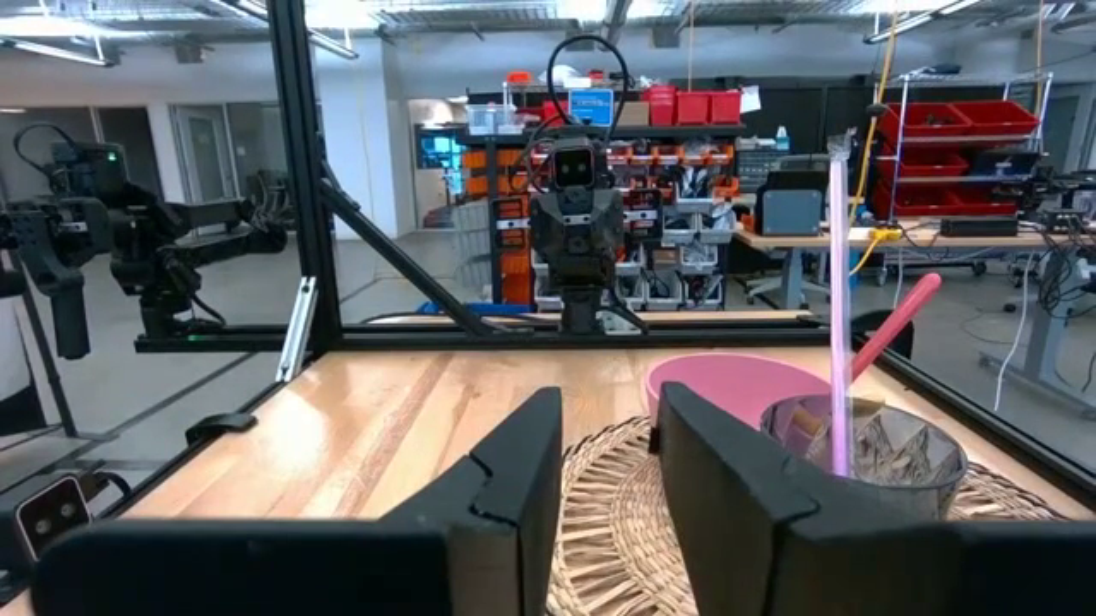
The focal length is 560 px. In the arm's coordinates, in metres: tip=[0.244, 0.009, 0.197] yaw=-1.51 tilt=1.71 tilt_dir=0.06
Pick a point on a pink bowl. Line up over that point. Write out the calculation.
Pink bowl: at (744, 382)
Where the gripper would land: below the picture
Offset right in the picture: about 0.156 m
Offset up in the picture: about 0.364 m
Picture right, in the arm's axes = (cos(yaw), sin(yaw)) = (cos(-1.51), sin(-1.51)) = (0.061, -0.998)
Picture up, in the arm's axes = (-sin(yaw), cos(yaw)) = (0.998, 0.061)
Move = offset right * picture right + offset up * picture up = 0.156 * (0.061, -0.998) + 0.364 * (0.998, 0.061) = (0.373, -0.133) m
Target = tip + move = (0.244, 0.009) + (0.373, -0.133) = (0.617, -0.124) m
Distance to move = sqrt(0.373^2 + (-0.133)^2) = 0.396 m
Lined up to begin with (within 0.02 m)? 0.396 >= 0.02, so no
